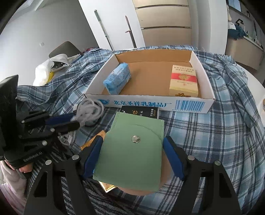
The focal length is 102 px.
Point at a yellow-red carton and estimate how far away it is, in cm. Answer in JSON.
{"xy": [184, 81], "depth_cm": 17.4}
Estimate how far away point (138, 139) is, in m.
0.113
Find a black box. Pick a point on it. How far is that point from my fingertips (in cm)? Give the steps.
Where the fingertips would meet: at (132, 138), depth ≈ 12.9 cm
Black box: at (141, 112), depth ≈ 16.1 cm
Forward = object depth - fingertip depth = 16.1 - 12.9 = 3.2 cm
Right of the fingertips ≈ 1.3 cm
Down from the fingertips ≈ -3.3 cm
Total distance = √(forward² + right² + down²) = √(3.2² + 1.3² + (-3.3)²) = 4.8 cm
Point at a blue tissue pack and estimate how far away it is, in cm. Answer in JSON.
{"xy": [118, 78], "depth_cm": 20.6}
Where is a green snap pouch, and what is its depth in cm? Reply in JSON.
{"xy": [132, 149], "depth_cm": 10.6}
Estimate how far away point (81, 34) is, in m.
2.187
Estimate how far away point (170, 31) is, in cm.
73.7
